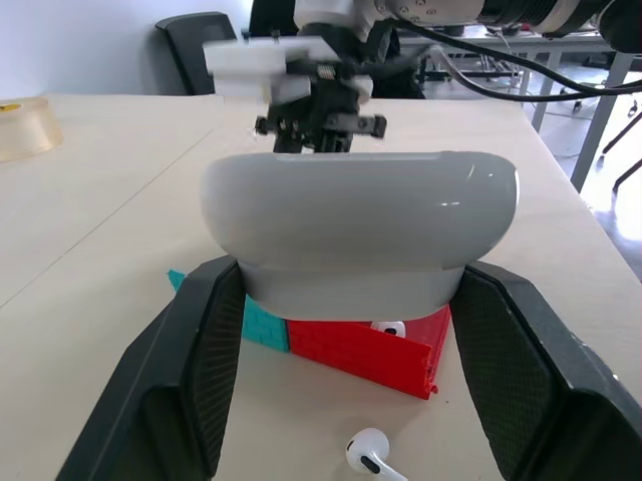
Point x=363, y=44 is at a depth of 26.8 centimetres.
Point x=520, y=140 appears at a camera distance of 52.9 centimetres.
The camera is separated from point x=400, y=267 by 7.8 centimetres.
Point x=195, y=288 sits 7.9 centimetres from the camera.
